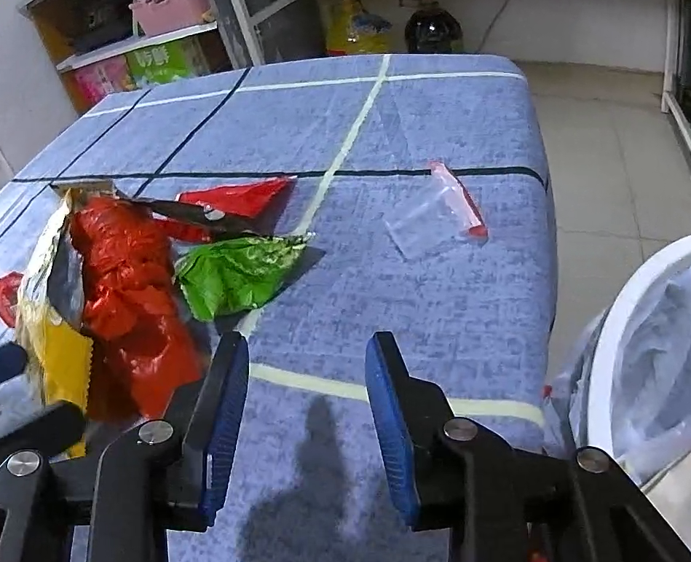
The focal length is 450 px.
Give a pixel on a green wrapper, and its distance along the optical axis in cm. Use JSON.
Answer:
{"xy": [234, 272], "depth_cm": 22.5}

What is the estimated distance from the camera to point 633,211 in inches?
30.61

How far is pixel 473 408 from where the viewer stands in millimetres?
170

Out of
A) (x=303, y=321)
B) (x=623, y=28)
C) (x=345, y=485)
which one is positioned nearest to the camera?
(x=345, y=485)

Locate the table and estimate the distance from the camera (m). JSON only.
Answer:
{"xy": [452, 110], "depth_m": 0.330}

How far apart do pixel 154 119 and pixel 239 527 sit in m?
0.446

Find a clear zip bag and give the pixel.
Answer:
(433, 212)

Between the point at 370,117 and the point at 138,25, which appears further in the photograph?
the point at 138,25

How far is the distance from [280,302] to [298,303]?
10 millimetres

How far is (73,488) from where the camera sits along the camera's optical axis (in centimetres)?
6.6

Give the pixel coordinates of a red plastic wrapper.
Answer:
(132, 299)

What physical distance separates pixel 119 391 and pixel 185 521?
0.154 metres

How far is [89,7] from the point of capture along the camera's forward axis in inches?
38.45

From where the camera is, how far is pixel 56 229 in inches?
7.14

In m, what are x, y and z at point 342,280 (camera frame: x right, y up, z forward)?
(-0.001, 0.000, 0.234)

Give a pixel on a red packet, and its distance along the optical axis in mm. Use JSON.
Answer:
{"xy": [244, 200], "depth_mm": 267}

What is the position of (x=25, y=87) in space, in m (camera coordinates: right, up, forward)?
(-0.963, 0.565, 1.005)

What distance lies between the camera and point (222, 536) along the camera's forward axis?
0.493ft

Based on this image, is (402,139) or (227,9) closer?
(402,139)

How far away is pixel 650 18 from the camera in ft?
2.716

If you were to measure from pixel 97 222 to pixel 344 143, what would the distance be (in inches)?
7.71

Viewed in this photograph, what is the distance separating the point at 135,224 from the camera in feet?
0.658
